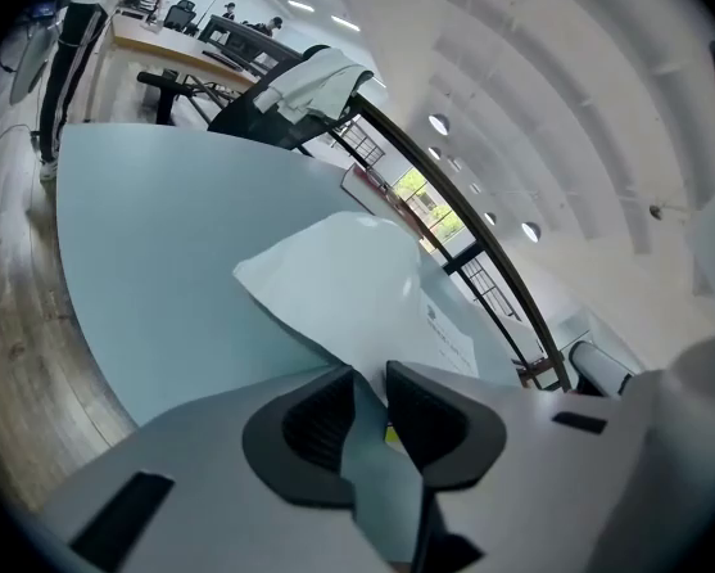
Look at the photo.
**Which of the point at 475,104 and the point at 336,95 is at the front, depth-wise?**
The point at 336,95

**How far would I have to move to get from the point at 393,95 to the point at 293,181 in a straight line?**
Around 569 cm

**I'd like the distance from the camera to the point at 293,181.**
Around 27 cm

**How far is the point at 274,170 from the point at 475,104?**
Around 554 cm

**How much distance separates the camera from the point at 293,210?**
Around 23 cm

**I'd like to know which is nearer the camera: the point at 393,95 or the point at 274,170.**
The point at 274,170

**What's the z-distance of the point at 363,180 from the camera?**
Around 44 cm

